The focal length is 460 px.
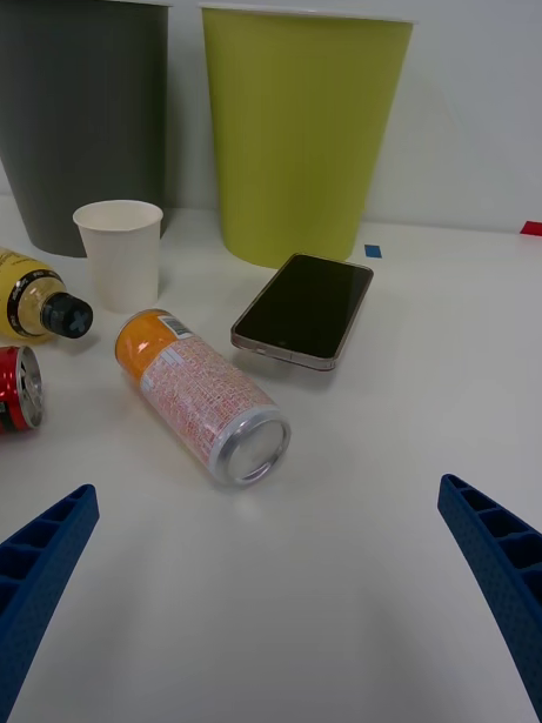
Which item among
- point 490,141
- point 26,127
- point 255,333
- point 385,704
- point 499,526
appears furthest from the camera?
point 490,141

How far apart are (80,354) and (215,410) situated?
0.17m

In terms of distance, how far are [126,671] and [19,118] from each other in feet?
1.46

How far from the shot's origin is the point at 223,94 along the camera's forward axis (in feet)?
1.38

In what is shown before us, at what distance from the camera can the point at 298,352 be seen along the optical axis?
0.31 meters

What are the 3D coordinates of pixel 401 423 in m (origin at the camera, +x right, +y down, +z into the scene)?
(0.091, 0.043, 0.321)

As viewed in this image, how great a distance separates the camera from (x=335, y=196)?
46.7 centimetres

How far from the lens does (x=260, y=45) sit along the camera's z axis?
36.9cm

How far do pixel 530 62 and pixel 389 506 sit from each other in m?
0.54

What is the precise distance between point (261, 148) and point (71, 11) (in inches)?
7.13

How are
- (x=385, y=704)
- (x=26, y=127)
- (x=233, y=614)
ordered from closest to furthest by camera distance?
1. (x=385, y=704)
2. (x=233, y=614)
3. (x=26, y=127)

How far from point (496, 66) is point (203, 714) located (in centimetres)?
65.4

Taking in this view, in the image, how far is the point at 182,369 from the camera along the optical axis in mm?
275

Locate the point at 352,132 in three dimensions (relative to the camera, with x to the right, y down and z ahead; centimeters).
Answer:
(7.5, -21.2, 42.3)

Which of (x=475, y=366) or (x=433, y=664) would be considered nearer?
(x=433, y=664)

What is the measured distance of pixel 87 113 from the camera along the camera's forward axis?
0.41 meters

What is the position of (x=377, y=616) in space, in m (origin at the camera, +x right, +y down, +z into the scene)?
(0.050, 0.120, 0.215)

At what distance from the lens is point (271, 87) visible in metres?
0.39

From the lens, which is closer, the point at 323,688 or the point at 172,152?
the point at 323,688

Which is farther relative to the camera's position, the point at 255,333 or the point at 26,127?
the point at 26,127

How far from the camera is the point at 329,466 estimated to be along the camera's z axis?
0.939 feet

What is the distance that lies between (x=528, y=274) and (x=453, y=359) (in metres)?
0.23

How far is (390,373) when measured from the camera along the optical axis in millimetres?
366
